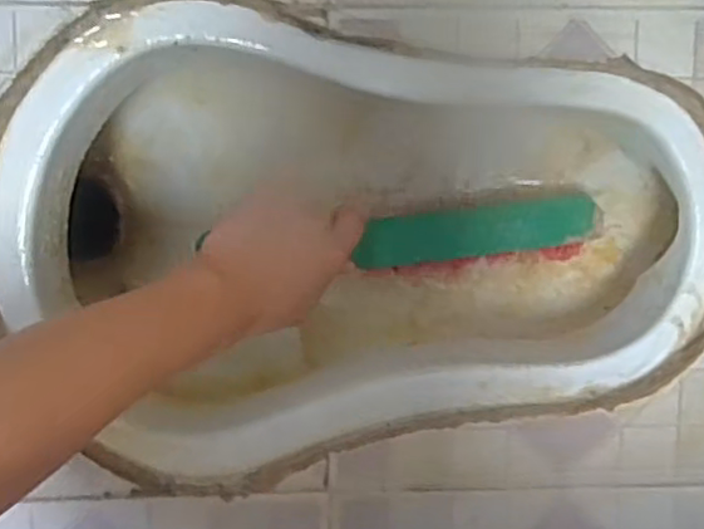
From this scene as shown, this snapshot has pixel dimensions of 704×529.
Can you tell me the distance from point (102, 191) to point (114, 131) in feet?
0.217

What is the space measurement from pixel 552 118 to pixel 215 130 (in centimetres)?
26.1

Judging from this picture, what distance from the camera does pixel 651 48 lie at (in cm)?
47.3

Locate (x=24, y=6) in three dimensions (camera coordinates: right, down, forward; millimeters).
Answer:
(-188, -148, 433)

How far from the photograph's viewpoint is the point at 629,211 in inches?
23.19

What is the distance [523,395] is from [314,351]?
16.8 centimetres

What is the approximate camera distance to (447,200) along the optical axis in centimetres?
61.8

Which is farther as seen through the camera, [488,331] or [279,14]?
[488,331]

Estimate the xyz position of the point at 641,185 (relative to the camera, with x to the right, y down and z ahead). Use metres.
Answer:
(0.212, -0.059, 0.580)

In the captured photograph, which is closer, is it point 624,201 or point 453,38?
point 453,38

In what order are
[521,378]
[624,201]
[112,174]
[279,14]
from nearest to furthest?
[279,14] < [521,378] < [624,201] < [112,174]

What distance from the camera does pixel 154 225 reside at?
26.59 inches

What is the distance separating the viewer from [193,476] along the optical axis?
49.7 centimetres

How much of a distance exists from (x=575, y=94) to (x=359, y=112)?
170 millimetres

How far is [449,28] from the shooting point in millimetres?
463

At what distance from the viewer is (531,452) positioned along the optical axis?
50.3 cm

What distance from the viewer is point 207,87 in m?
0.588

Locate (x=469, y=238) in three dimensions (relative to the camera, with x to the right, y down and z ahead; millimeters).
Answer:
(86, -20, 575)

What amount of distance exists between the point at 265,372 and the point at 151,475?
126mm

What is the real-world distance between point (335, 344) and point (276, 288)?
0.169m

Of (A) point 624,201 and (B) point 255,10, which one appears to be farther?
(A) point 624,201

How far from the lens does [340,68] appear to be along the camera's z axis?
0.482 m

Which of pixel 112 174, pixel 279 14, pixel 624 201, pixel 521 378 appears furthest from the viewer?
pixel 112 174
